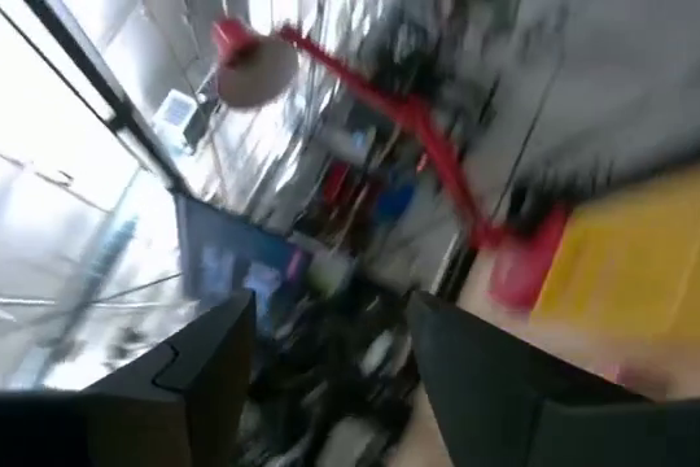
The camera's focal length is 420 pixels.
The side of the gripper that the bin seen at column 638, row 265 is on is the right.
The gripper's remaining advance to be level with the bin seen at column 638, row 265 is 0.249 meters.
